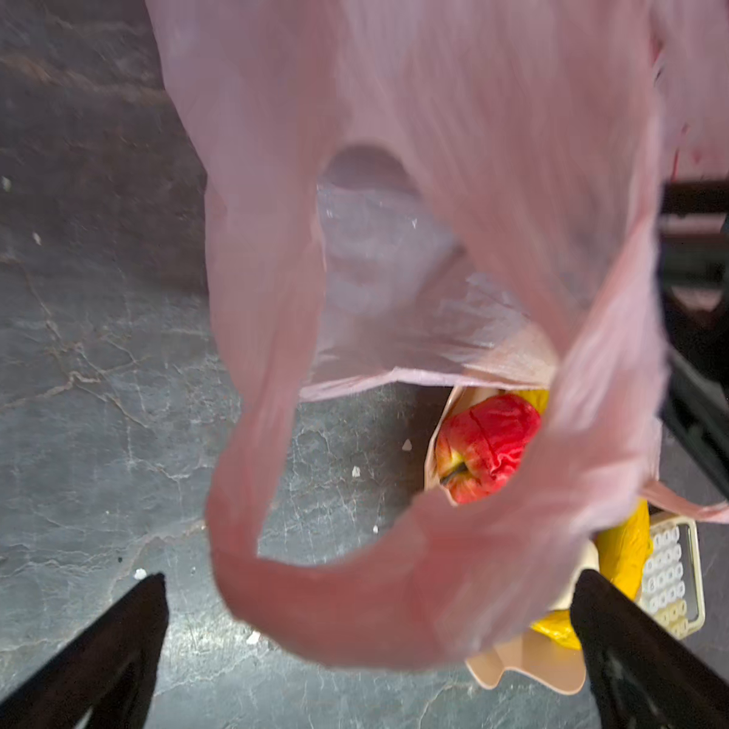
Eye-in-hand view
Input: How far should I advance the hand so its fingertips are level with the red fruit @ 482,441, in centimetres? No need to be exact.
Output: 14
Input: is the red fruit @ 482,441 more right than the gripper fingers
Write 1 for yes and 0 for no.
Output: 1
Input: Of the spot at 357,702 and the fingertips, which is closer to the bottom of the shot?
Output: the spot at 357,702
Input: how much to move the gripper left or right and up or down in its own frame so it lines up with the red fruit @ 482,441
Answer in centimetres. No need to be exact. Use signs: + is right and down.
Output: (7, 6)
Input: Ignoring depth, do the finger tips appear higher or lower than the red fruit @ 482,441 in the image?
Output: lower
